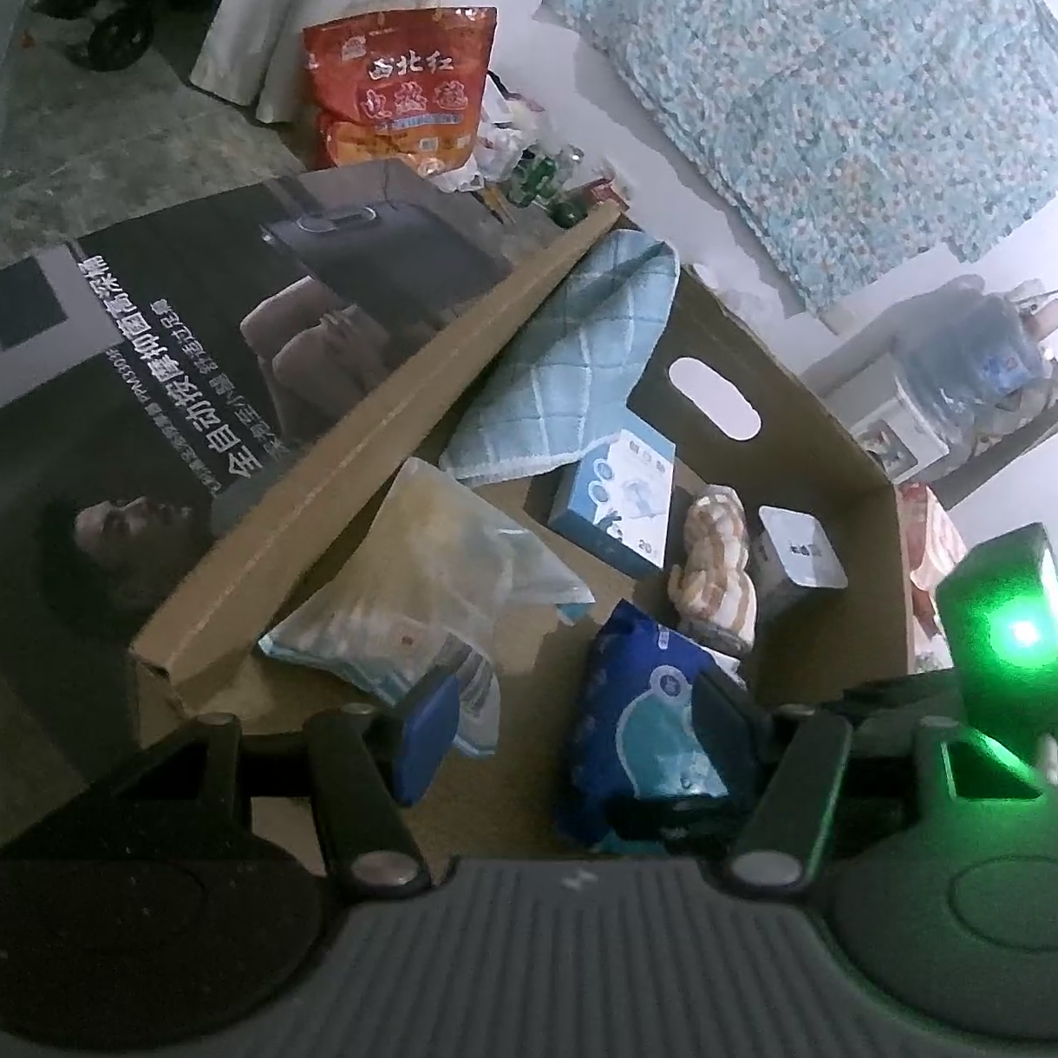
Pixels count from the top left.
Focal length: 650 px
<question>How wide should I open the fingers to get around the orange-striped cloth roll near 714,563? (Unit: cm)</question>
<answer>Around 4.7 centimetres across.</answer>
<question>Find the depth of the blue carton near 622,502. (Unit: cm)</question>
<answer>37.3 centimetres.</answer>
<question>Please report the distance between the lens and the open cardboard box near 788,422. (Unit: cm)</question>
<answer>I'd estimate 42.7 centimetres.</answer>
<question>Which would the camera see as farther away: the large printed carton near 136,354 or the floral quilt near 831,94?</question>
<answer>The floral quilt is deeper.</answer>
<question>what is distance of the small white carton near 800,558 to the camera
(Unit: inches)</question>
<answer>15.5 inches.</answer>
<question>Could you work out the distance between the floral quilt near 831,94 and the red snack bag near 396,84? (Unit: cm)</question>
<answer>Close to 104.7 centimetres.</answer>
